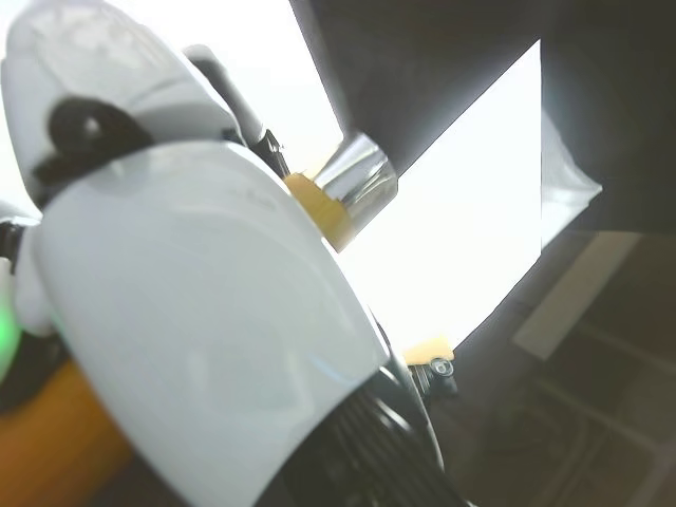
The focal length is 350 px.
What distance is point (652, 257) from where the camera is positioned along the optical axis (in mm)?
2022

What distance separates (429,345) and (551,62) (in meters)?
0.425

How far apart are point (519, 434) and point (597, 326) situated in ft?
2.632

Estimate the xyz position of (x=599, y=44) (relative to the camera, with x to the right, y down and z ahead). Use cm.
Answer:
(32.0, -30.9, 43.8)

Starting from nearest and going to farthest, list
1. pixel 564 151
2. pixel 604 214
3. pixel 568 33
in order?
1. pixel 568 33
2. pixel 564 151
3. pixel 604 214

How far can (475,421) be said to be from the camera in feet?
6.818

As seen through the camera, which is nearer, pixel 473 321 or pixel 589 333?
pixel 473 321

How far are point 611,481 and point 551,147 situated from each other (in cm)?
195.2

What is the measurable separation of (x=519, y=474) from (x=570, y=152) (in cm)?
200.0

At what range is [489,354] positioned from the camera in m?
2.071

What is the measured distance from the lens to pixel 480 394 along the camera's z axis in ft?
6.818

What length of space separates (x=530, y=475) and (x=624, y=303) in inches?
45.59

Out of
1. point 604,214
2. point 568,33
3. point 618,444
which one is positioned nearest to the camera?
point 568,33

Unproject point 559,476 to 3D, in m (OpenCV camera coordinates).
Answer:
(1.134, 1.055, 1.858)

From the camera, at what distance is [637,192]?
2.159ft

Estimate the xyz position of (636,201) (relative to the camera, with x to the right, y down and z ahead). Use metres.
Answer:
(0.566, -0.165, 0.675)

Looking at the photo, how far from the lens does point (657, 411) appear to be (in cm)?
175.2

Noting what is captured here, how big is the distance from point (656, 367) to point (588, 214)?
1749mm

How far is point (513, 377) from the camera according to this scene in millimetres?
2062

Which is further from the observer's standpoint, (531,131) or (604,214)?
(604,214)

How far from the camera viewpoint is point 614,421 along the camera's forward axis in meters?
1.842

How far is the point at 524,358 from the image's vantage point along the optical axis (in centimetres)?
205.9

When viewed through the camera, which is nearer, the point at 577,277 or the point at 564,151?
the point at 564,151
